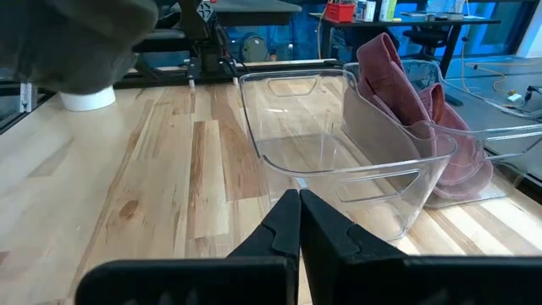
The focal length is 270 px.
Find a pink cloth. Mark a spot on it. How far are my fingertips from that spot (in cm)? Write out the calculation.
Where the fingertips would meet: pixel (301, 199), depth ≈ 10.9 cm
Pink cloth: pixel (411, 106), depth ≈ 30.1 cm
Ahead = object depth - fingertip depth = 30.1 - 10.9 = 19.2 cm
Right of the fingertips ≈ 14.0 cm
Down from the fingertips ≈ -7.0 cm
Total distance = √(ahead² + right² + down²) = √(19.2² + 14.0² + (-7.0)²) = 24.8 cm
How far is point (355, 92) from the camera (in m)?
0.400
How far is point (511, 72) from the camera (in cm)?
384.2
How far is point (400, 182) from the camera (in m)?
0.237
